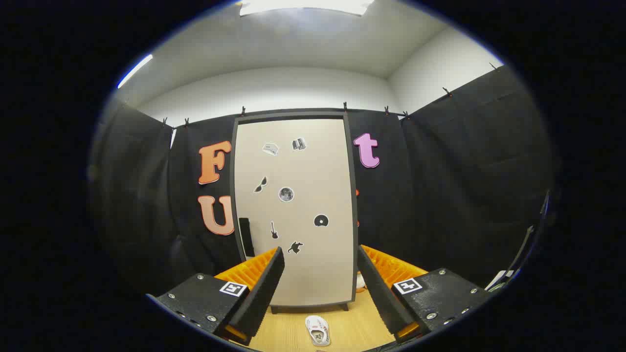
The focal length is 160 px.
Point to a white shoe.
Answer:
(318, 331)

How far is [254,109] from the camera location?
102.0 cm

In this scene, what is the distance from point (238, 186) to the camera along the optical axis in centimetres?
40.8

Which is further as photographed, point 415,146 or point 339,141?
point 415,146

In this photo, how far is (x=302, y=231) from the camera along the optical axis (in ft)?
1.36

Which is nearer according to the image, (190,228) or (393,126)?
(190,228)

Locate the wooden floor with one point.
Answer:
(288,332)

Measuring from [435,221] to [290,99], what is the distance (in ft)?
4.80

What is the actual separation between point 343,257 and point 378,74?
1.92 m

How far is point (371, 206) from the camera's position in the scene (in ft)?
3.28

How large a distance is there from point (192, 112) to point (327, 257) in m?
1.49

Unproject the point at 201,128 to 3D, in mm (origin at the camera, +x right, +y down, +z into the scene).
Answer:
(-822, -431, 839)

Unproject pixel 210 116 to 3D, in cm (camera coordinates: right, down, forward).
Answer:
(-83.8, -58.6, 93.3)

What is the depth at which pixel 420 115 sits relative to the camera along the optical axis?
87.8cm

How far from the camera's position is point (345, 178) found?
1.434ft

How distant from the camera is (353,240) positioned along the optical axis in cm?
41.7

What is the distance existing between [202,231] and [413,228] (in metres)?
1.47

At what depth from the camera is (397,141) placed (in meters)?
1.06

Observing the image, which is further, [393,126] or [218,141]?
[393,126]
